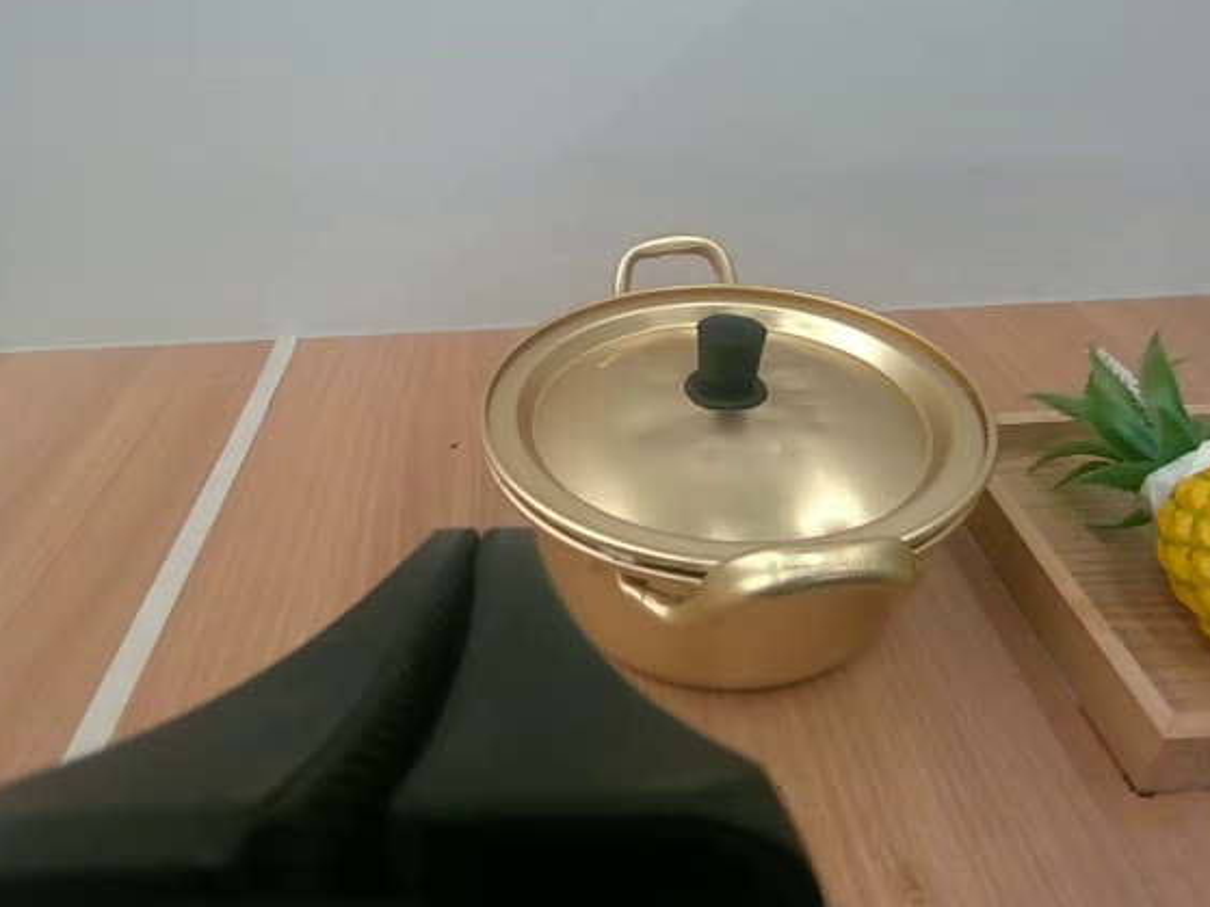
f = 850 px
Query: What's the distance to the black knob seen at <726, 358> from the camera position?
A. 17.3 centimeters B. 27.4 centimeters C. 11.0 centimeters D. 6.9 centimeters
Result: B.
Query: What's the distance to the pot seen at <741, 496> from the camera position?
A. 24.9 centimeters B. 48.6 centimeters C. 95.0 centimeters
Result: A.
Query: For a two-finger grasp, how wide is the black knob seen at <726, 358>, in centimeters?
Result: 2.1 centimeters
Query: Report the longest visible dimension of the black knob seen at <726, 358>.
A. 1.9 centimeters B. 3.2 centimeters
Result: B.
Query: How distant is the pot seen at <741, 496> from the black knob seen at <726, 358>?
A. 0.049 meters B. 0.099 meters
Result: A.
